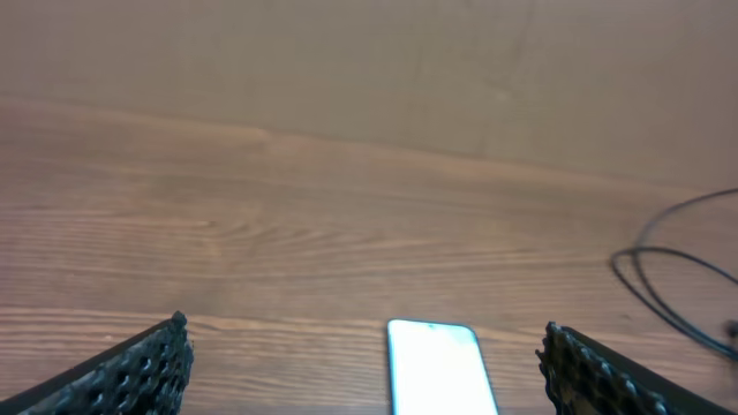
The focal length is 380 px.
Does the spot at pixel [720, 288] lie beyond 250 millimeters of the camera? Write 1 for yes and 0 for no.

1

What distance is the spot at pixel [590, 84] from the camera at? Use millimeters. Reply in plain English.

Looks like 626 millimeters.

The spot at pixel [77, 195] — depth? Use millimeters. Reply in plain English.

Around 382 millimeters.

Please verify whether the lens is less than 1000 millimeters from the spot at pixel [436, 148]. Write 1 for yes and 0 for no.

1

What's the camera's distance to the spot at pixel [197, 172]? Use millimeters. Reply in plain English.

Close to 461 millimeters.

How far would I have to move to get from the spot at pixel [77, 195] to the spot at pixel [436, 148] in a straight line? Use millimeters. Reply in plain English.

About 509 millimeters.

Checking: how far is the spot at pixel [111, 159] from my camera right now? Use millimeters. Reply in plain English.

About 447 millimeters.

